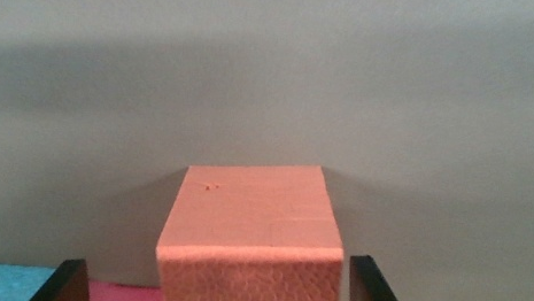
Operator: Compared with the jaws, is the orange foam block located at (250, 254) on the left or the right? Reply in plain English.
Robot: With the gripper as reference, the orange foam block located at (250, 254) sits to the right.
